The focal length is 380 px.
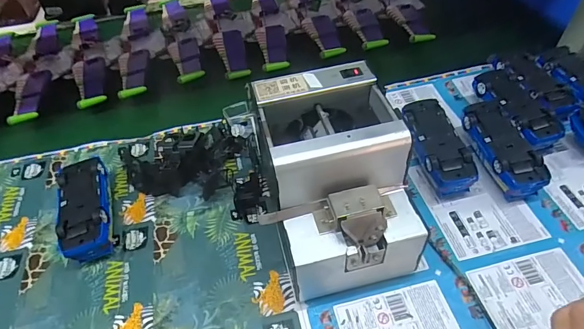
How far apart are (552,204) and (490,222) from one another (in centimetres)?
7.9

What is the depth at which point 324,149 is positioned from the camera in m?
0.324

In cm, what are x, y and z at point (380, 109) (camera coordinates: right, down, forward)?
(8.6, -5.3, 37.2)

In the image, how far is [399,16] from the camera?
2.305 ft

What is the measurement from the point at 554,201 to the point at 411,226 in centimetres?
22.2

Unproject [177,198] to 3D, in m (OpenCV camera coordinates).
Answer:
(-0.143, 0.043, 0.479)

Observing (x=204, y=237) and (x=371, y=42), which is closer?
(x=204, y=237)

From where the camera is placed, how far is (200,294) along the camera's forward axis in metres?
0.395

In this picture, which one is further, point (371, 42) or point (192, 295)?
point (371, 42)

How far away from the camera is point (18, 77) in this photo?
0.648m

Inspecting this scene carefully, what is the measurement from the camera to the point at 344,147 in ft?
1.066

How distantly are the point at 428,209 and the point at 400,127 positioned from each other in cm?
15.5

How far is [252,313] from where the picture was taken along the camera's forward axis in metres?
0.379

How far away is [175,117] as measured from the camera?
686 millimetres

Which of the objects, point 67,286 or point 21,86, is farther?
point 21,86

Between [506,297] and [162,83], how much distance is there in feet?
1.982

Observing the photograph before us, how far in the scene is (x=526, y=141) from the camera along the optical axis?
45.8cm

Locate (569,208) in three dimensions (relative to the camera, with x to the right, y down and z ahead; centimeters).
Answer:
(31.6, 5.1, 43.7)

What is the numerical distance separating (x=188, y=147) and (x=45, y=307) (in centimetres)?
22.4

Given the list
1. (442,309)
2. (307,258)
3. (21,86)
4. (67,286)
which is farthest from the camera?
(21,86)

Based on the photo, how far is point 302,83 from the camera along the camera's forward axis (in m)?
0.378

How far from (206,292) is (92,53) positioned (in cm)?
52.0

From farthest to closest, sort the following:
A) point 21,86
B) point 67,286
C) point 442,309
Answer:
point 21,86 > point 67,286 > point 442,309
